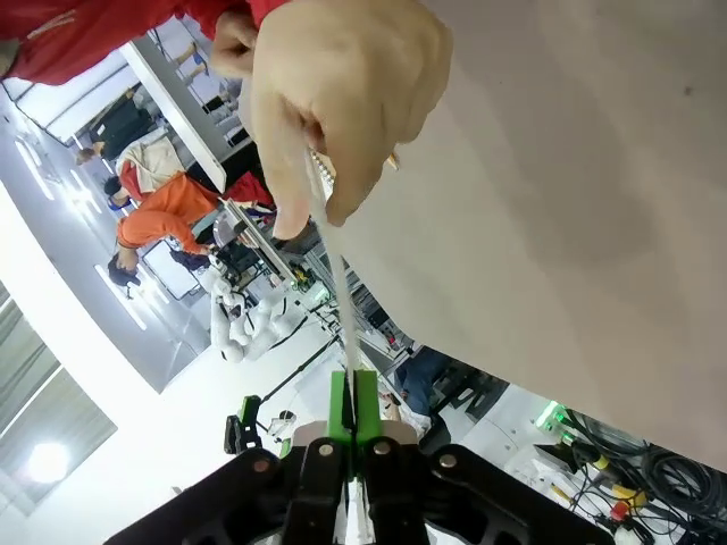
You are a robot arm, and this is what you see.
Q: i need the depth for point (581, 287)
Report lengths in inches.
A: Depth: 11.6 inches.
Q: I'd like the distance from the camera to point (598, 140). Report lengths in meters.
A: About 0.192 meters from the camera.
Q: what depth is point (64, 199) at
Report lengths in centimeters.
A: Approximately 412.8 centimeters.
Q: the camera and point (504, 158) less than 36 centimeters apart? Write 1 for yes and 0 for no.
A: 1
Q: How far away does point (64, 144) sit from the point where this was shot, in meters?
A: Its depth is about 4.375 meters.
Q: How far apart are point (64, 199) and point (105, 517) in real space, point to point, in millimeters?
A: 3801 millimeters or so.
